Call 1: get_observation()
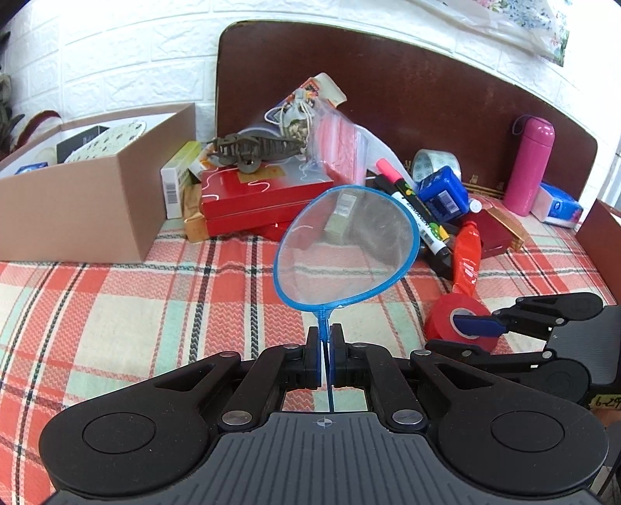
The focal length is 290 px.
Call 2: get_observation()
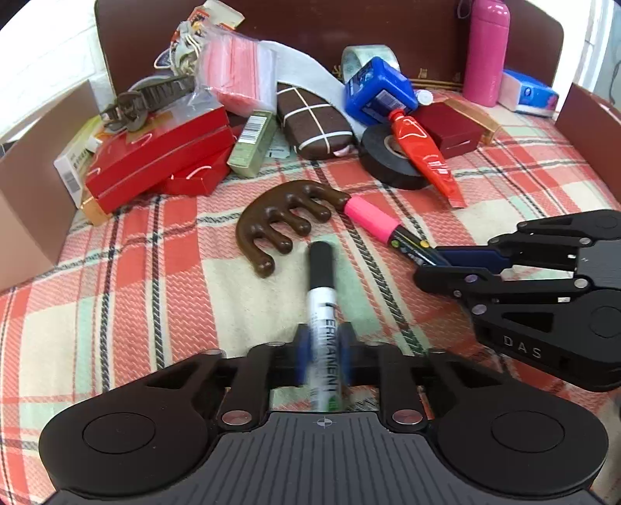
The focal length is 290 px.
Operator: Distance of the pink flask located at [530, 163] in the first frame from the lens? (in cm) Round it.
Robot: 41 centimeters
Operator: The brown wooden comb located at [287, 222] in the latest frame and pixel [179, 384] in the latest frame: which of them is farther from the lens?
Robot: the brown wooden comb located at [287, 222] in the latest frame
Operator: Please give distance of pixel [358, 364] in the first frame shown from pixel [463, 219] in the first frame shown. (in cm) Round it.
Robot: 31 centimeters
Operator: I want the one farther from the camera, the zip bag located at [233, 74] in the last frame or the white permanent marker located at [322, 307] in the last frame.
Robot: the zip bag
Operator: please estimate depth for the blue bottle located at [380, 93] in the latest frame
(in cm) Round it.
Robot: 24 centimeters
